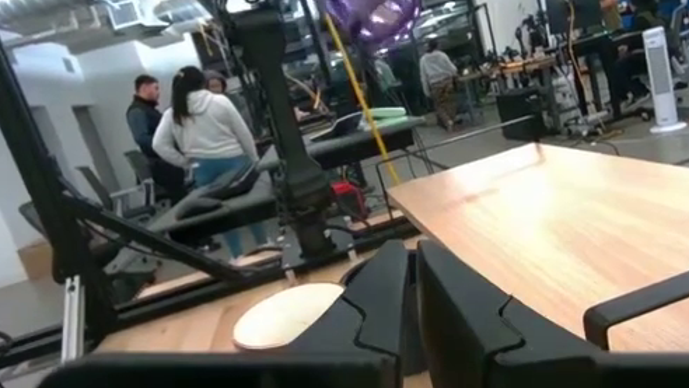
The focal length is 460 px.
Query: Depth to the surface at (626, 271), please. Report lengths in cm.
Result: 22.4 centimeters
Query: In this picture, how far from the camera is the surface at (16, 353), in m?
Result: 0.759 meters
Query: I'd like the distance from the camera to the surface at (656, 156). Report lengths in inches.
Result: 112.5 inches
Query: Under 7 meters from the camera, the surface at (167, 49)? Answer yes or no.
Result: yes
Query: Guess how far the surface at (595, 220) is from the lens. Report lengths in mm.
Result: 293 millimeters
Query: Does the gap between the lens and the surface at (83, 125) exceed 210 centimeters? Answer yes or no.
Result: yes
